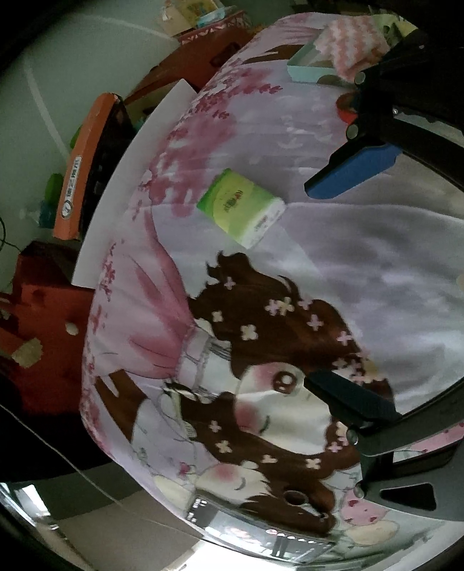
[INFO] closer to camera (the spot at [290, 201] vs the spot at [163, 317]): spot at [290, 201]
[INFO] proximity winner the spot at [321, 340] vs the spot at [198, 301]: spot at [321, 340]
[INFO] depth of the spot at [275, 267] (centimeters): 16.4
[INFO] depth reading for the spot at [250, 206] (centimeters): 15.8
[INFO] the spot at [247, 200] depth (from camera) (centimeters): 16.0
